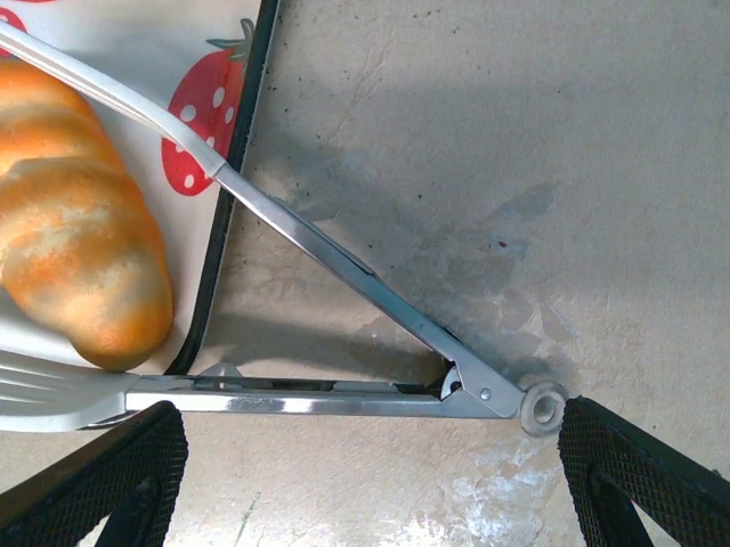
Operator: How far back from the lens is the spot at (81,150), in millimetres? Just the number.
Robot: 168
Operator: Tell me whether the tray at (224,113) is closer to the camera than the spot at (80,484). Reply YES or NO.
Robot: NO.
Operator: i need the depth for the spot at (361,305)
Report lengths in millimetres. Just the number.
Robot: 194
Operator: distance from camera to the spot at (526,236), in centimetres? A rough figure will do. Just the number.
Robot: 20
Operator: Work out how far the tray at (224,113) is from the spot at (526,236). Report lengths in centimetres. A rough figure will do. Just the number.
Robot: 14
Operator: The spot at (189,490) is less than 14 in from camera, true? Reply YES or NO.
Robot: YES.
